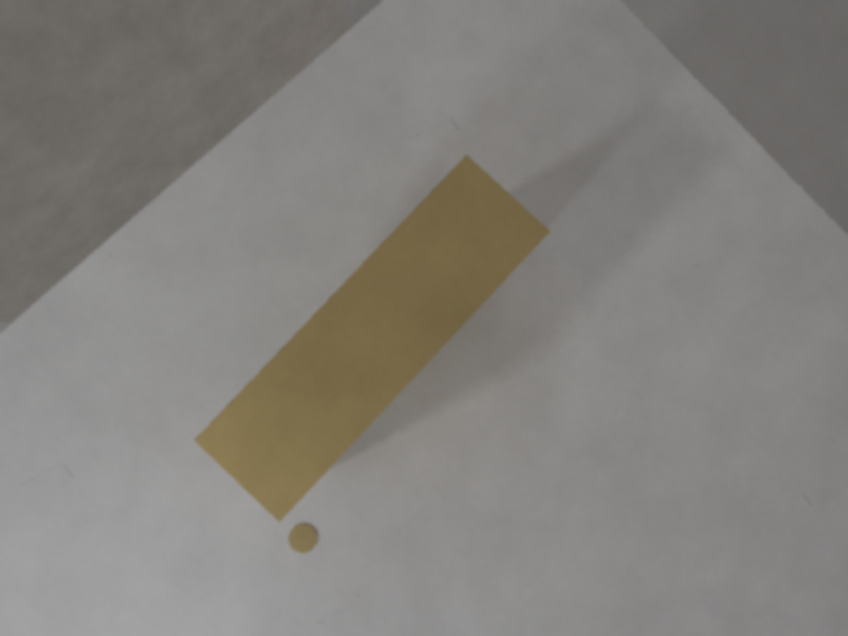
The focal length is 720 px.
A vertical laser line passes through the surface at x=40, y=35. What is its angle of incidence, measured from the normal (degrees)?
90
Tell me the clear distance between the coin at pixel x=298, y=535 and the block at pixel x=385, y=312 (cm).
4.0
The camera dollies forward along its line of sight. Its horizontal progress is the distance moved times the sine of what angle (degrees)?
5
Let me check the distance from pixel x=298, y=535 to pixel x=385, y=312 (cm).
25.2
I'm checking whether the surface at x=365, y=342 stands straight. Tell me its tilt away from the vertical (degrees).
90
